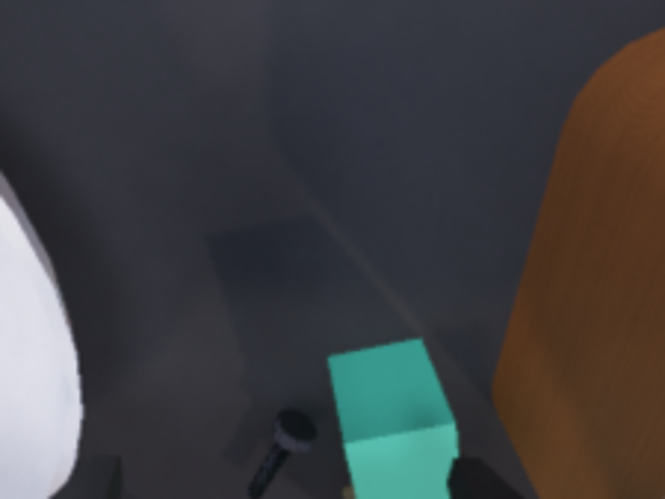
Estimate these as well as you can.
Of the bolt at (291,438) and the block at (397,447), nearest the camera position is the block.
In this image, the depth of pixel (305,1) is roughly 13.9 cm.
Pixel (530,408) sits 17.7 cm from the camera.
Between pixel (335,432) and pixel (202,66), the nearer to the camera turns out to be pixel (202,66).
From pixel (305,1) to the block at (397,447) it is 11.3 cm.
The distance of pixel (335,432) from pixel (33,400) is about 10.2 cm.
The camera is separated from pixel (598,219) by 14.6 cm.
